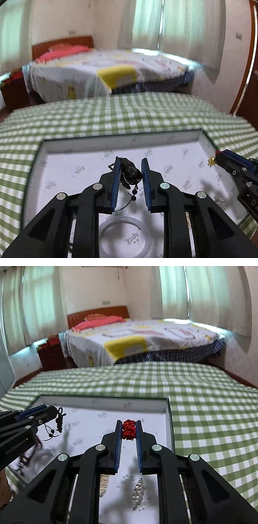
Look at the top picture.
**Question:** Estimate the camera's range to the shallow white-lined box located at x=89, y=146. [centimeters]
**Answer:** About 20.9 cm.

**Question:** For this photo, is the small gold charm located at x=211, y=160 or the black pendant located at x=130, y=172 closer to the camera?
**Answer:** Closer: the black pendant

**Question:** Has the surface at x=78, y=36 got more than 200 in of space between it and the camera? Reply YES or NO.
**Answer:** NO.

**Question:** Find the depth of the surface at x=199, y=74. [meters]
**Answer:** 1.323 m or so.

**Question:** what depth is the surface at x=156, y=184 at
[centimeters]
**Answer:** The surface at x=156, y=184 sits about 7.9 cm away.

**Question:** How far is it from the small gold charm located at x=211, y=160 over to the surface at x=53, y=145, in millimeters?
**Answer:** It comes to 265 mm.

